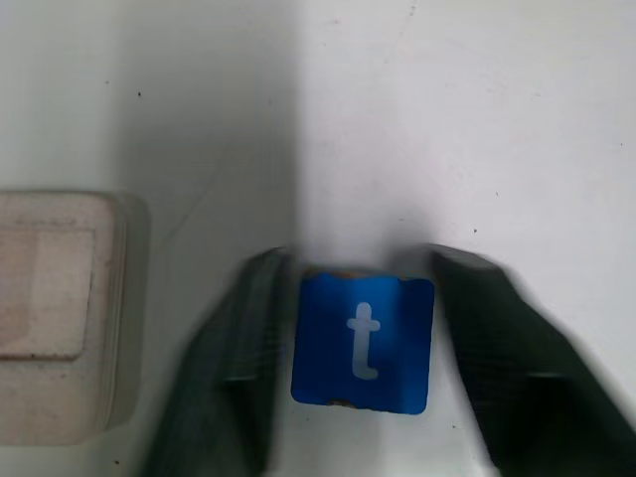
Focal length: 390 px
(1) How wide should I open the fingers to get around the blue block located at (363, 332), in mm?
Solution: 32 millimeters.
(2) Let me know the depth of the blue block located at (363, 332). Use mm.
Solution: 94 millimeters.
